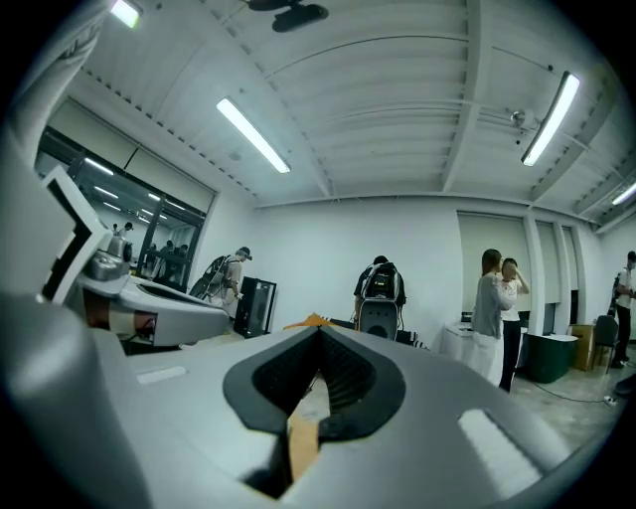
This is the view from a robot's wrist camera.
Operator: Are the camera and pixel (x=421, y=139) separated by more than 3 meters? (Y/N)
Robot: N
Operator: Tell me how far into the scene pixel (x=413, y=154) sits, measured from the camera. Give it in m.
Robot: 1.59 meters
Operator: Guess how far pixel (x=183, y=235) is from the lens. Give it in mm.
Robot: 2318 millimeters
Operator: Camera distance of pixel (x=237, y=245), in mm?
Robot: 3096 millimeters
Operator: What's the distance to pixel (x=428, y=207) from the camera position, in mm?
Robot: 2061 millimeters
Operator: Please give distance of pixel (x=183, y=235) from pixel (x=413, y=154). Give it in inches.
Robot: 161 inches
